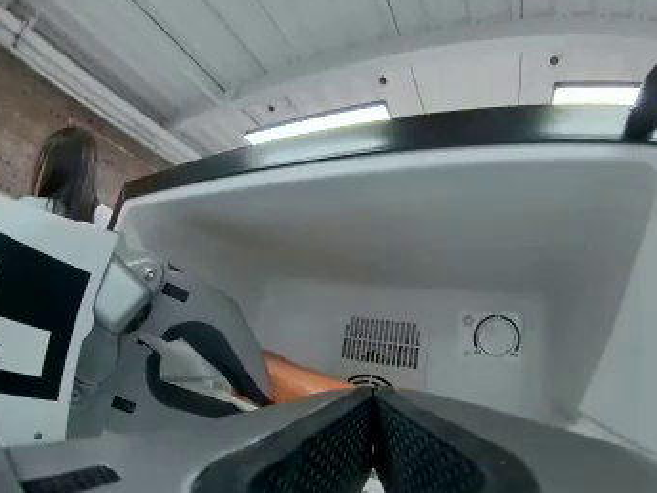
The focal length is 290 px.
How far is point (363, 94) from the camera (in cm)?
206.4
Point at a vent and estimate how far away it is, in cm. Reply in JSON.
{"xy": [381, 341], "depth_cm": 30.9}
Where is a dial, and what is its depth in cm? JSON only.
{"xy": [495, 333], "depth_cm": 26.8}
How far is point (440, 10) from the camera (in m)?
1.35
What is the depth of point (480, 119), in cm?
10.8
